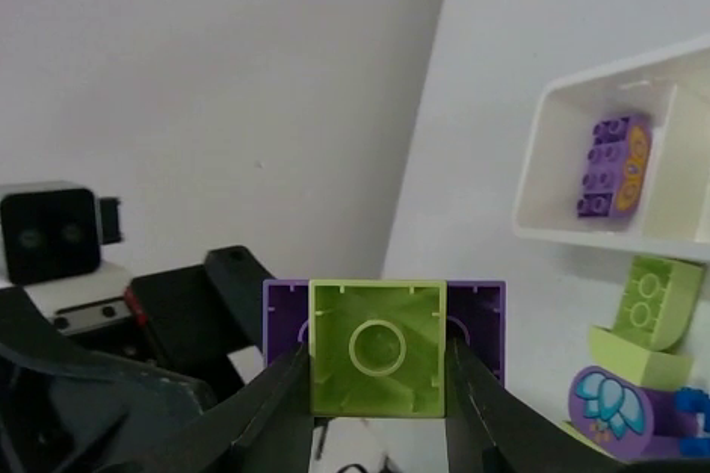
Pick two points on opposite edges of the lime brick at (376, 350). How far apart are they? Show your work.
Real span ≈ 3.2 cm
Edges: (376, 415), (378, 282)
Apparent span = √((378 − 376)² + (415 − 282)²) = 133 px
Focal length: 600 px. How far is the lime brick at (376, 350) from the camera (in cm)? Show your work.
Distance from the camera = focal length × real span ÷ apparent span = 600 × 3.2 ÷ 133 = 14.4 cm
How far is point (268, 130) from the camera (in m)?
0.737
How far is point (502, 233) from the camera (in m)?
0.502
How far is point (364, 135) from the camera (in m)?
0.783
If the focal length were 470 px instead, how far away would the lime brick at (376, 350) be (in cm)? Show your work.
Distance from the camera = focal length × real span ÷ apparent span = 470 × 3.2 ÷ 133 = 11.3 cm
